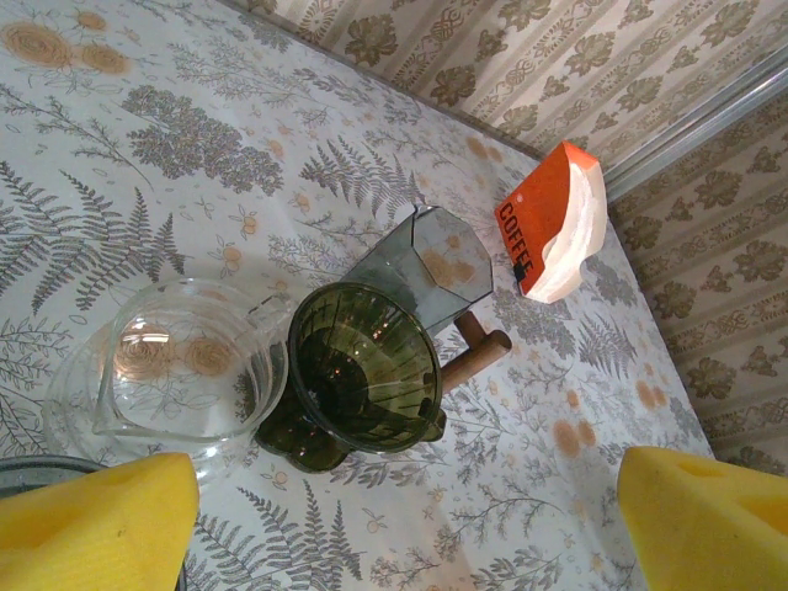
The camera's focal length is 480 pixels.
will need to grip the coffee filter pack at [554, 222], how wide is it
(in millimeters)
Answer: approx. 140 millimeters
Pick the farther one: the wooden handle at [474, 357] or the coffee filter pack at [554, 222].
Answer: the coffee filter pack
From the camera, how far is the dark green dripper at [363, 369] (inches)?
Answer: approx. 13.0 inches
